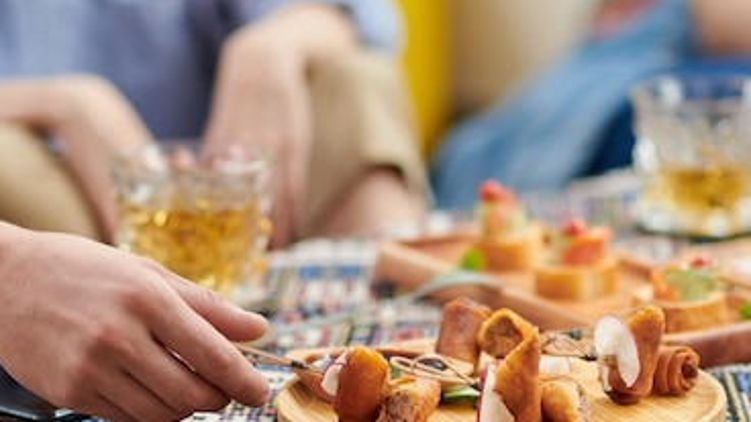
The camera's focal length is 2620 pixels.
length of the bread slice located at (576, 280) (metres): 0.06
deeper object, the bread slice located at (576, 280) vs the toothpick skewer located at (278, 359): bread slice
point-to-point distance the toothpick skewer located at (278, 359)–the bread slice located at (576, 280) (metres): 0.34
